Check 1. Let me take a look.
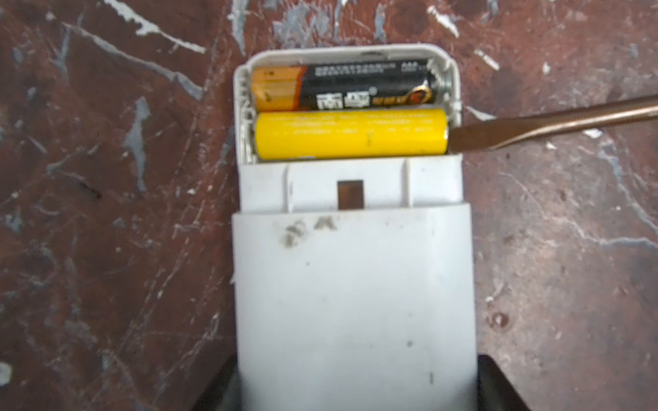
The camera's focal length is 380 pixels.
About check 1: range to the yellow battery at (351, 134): 8 cm.
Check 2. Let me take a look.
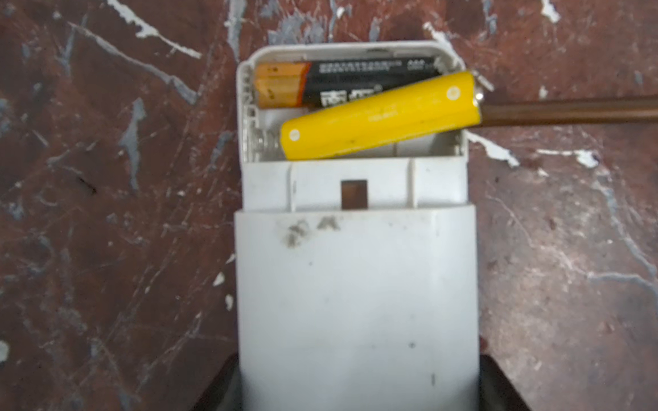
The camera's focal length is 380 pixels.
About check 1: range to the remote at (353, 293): 8 cm.
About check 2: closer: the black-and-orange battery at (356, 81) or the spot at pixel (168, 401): The black-and-orange battery at (356, 81).
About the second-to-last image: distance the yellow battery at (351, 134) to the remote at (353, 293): 3 cm.
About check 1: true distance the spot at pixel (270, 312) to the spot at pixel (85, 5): 9 cm.
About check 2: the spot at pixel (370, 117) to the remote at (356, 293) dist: 4 cm.
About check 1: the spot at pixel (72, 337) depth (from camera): 11 cm.
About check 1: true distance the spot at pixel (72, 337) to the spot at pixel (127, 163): 4 cm.
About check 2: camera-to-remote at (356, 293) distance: 8 cm.
